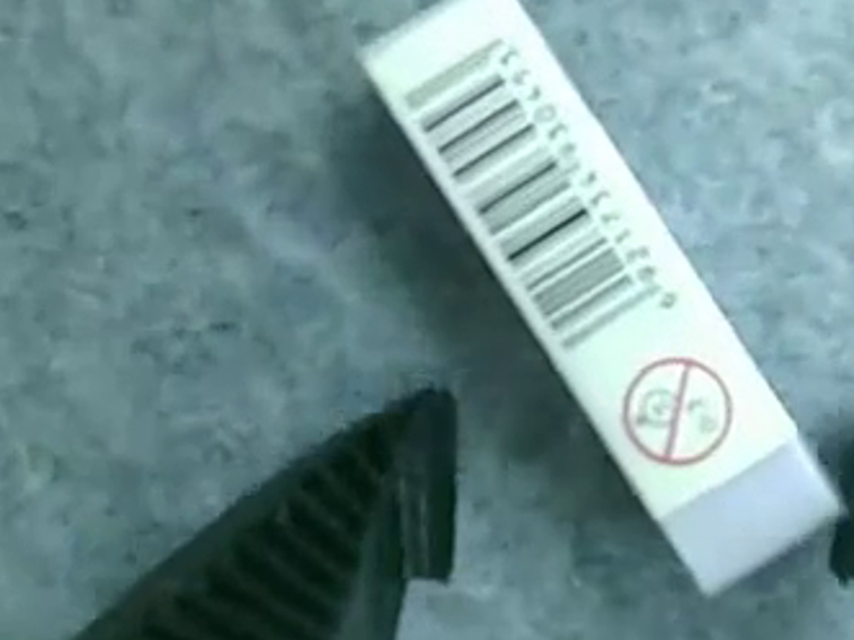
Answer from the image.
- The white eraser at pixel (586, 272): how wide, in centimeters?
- 1.5cm.
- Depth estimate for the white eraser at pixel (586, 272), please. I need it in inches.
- 4.2in.
